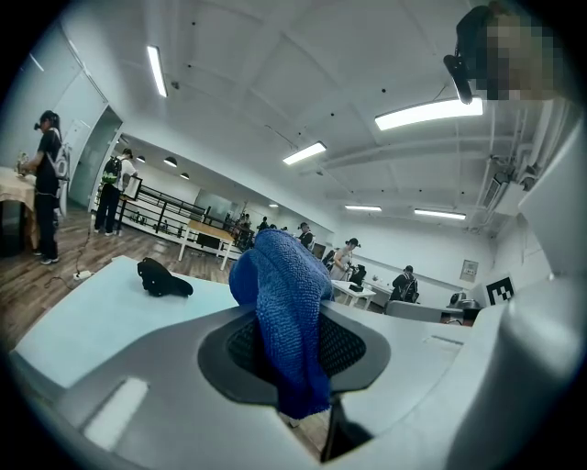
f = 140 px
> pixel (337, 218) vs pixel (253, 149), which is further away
pixel (337, 218)
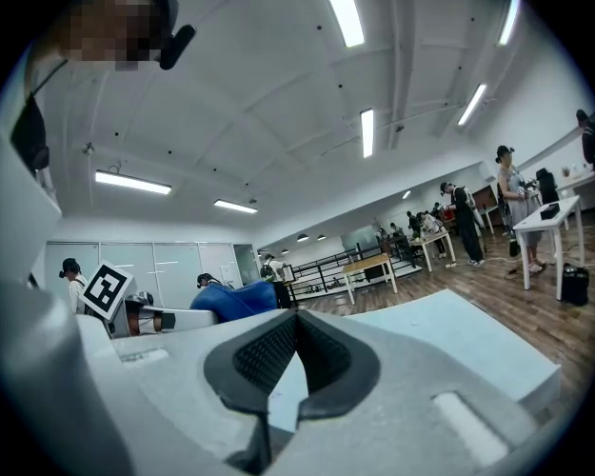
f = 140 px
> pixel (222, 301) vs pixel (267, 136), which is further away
pixel (267, 136)
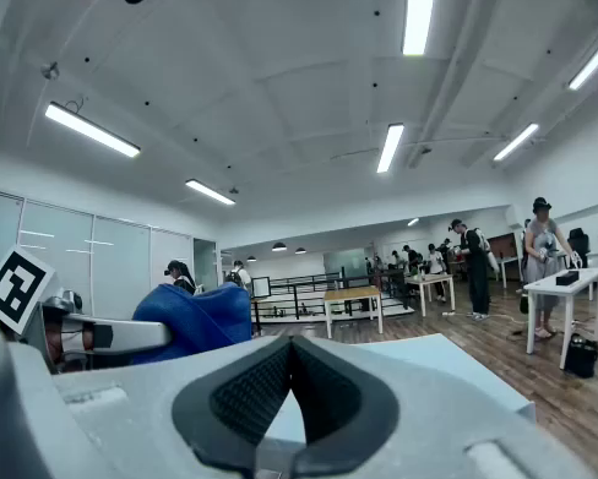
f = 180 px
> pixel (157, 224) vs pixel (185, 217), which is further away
pixel (185, 217)
